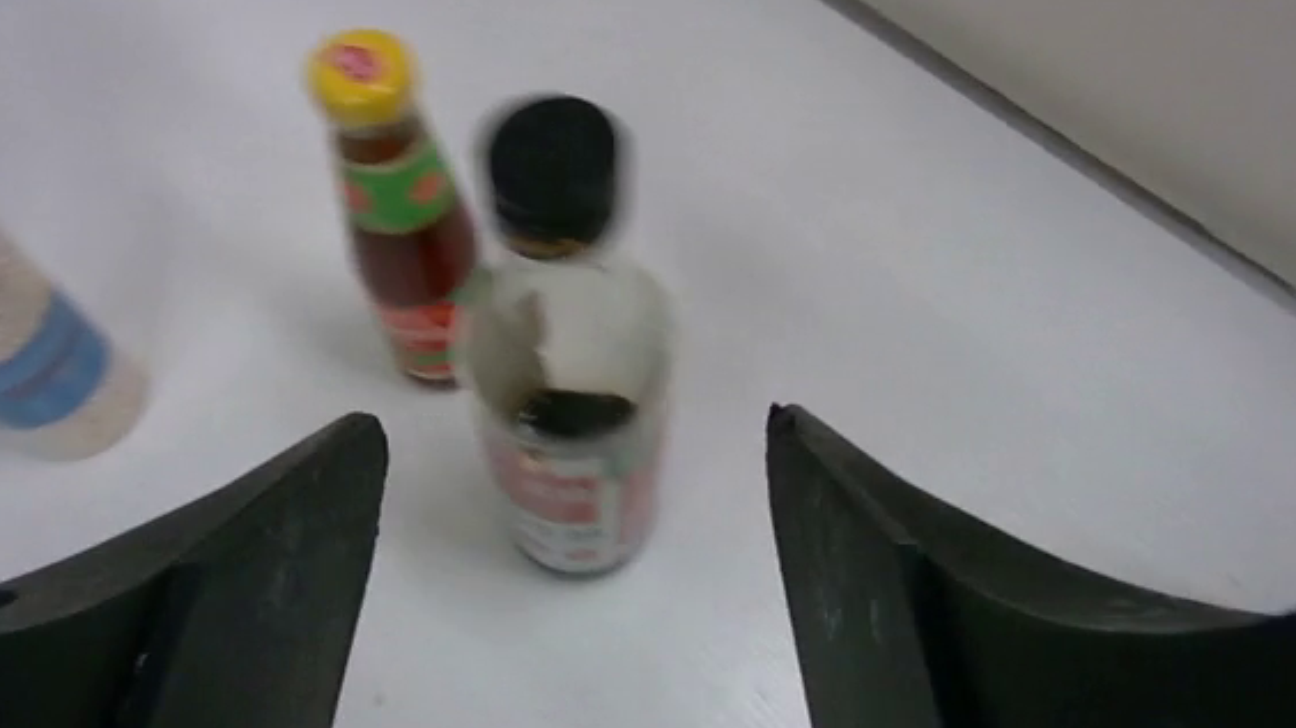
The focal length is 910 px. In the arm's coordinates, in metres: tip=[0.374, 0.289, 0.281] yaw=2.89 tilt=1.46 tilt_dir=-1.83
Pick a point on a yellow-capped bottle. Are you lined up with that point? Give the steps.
Yellow-capped bottle: pixel (391, 203)
Spot straight below the gripper: (592, 711)
Offset right in the image ≈ -0.068 m
Offset up in the image ≈ 0.139 m
Image right, in the arm's axes = (cos(yaw), sin(yaw)) = (cos(2.89), sin(2.89)) = (-0.969, 0.249)
Image up, in the arm's axes = (-sin(yaw), cos(yaw)) = (-0.249, -0.969)
Move = offset right · image right + offset up · image up = -0.068 · (-0.969, 0.249) + 0.139 · (-0.249, -0.969) = (0.031, -0.152) m
Target = tip + move = (0.374, 0.289) + (0.031, -0.152) = (0.405, 0.137) m
Distance to move = √(0.031² + (-0.152)²) = 0.155 m
Lined up (within 0.02 m)? 0.155 ≥ 0.02, so no
